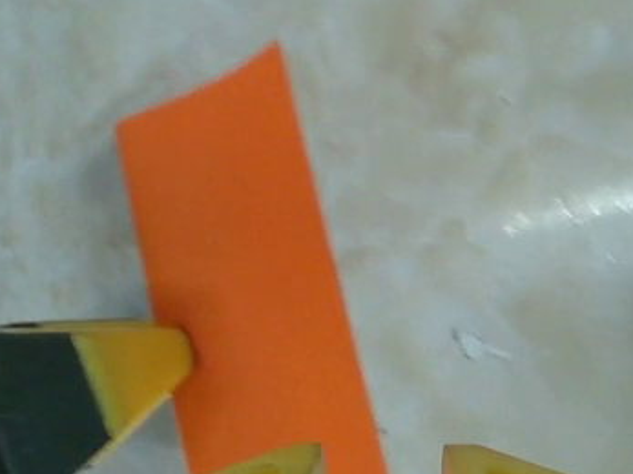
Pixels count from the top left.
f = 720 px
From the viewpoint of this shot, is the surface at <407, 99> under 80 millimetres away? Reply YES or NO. NO
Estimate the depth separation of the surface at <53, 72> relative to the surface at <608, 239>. 219 millimetres
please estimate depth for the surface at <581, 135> 139 millimetres
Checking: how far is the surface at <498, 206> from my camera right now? 159 millimetres
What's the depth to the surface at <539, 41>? 143 millimetres
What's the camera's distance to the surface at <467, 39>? 157 millimetres
